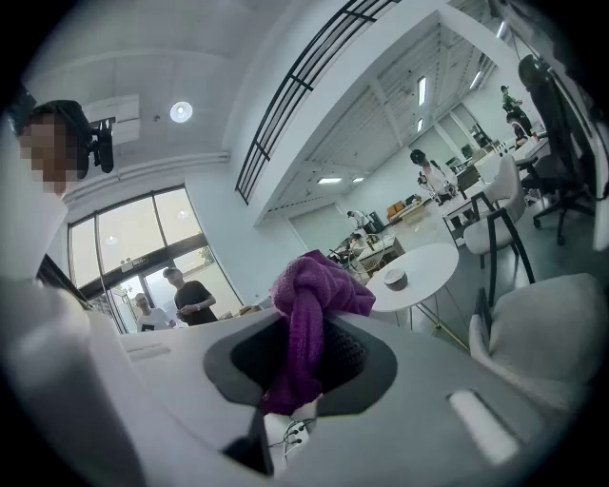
Prompt: How much distance separates the camera from pixel (262, 283)? Tell me briefly.
Response: From the viewpoint of this photo, pixel (262, 283) is 3.10 metres away.

Prompt: Depth check: which is nearer the camera, pixel (317, 103) or pixel (405, 294)? Tell me briefly.
Response: Depth-wise, of pixel (317, 103) and pixel (405, 294), the nearer is pixel (405, 294).

Prompt: Estimate how far from the lens pixel (221, 188) is. Tell me briefly.
Response: From the lens, pixel (221, 188) is about 3.37 metres away.

Prompt: What's the distance to pixel (393, 213) from the camera position? Tell me briefly.
Response: Pixel (393, 213) is at a depth of 5.23 metres.

Prompt: How far is pixel (179, 250) from pixel (317, 103)? Tell me briefly.
Response: Pixel (179, 250) and pixel (317, 103) sit about 3.75 metres from each other.

Prompt: I'd like the distance from the camera to pixel (179, 250). Tell me briefly.
Response: Pixel (179, 250) appears at a camera distance of 2.58 metres.

